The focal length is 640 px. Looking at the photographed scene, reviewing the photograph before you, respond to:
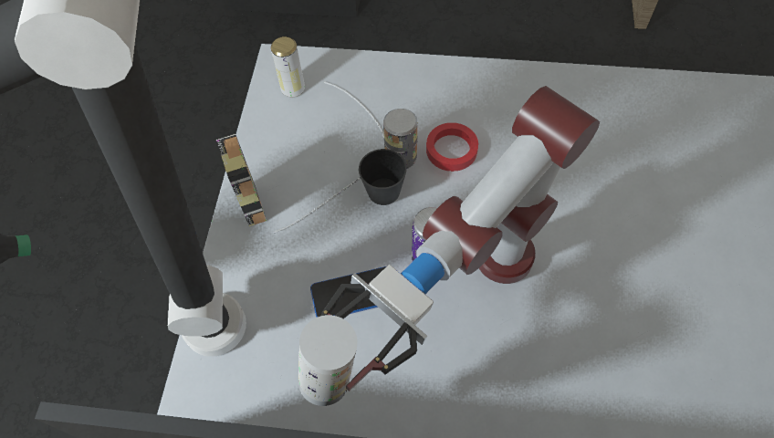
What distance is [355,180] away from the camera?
130.1cm

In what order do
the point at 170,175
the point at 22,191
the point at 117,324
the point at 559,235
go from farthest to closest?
the point at 22,191, the point at 117,324, the point at 559,235, the point at 170,175

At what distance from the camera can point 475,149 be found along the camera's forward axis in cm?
130.6

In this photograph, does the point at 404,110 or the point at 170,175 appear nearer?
the point at 170,175

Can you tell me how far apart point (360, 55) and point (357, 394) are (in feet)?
2.539

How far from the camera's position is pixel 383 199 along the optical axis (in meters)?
1.245

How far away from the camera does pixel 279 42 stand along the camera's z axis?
51.84 inches

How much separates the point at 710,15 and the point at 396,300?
2.249 metres

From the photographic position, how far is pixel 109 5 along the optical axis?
1.650 feet

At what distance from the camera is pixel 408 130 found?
3.975 feet

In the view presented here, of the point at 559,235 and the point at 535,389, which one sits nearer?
the point at 535,389

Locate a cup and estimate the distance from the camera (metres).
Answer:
(382, 175), 1.295 metres

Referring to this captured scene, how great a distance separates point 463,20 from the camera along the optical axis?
8.315ft

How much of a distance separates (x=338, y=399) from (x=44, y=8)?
0.564 metres

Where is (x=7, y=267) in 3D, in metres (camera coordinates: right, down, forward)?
(-1.205, 0.155, 2.047)

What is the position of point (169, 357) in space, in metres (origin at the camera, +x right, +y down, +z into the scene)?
(-0.638, 0.405, 1.888)

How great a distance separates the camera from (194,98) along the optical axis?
237.4 cm

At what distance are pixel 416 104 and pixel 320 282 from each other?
1.515ft
